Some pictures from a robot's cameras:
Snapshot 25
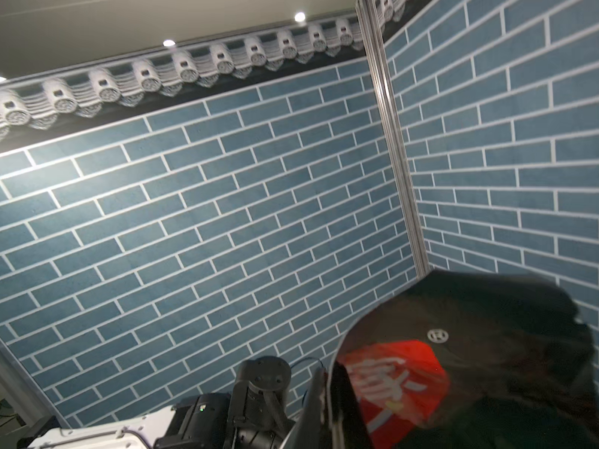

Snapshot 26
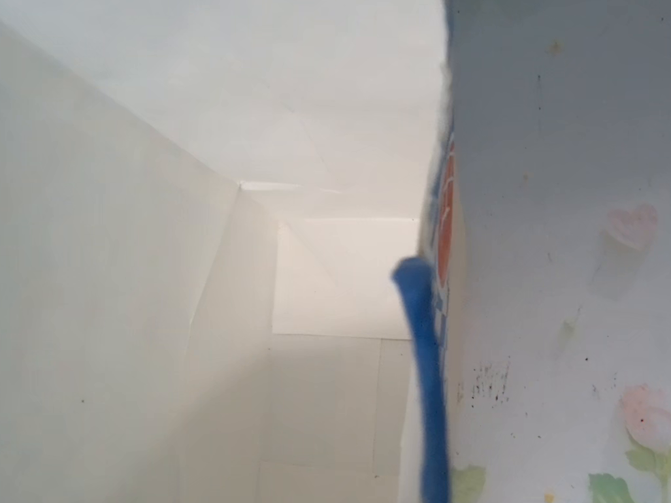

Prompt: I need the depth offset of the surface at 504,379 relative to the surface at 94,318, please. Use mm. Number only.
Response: 91

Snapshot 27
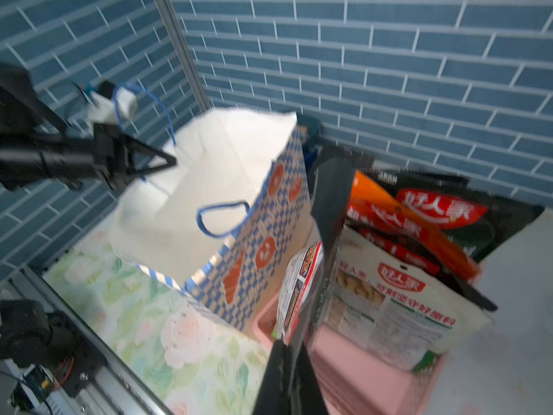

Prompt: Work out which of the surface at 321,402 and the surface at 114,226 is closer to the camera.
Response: surface at 321,402

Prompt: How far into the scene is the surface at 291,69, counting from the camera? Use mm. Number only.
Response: 700

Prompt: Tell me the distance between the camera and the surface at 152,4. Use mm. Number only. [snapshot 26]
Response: 131

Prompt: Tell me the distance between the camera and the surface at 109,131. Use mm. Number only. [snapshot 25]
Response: 561

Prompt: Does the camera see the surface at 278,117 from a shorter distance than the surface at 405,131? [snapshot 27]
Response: Yes.

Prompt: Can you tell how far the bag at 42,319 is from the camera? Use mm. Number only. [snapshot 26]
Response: 199

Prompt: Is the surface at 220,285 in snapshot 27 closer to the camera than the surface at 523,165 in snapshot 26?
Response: Yes.

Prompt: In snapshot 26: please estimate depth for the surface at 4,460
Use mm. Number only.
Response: 188

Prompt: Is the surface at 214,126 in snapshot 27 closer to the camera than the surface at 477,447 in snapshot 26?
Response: No.

